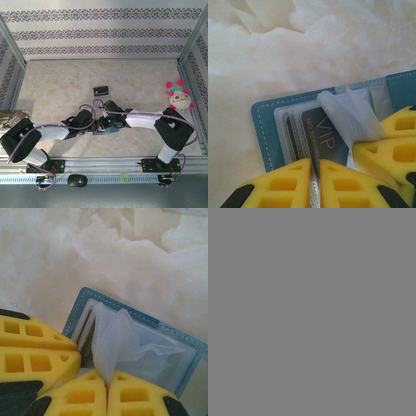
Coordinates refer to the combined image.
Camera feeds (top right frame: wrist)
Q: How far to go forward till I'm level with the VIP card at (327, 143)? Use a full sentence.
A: To be level with the VIP card at (327, 143), the gripper must still advance 8 mm.
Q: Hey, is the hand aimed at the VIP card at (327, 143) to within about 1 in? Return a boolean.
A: true
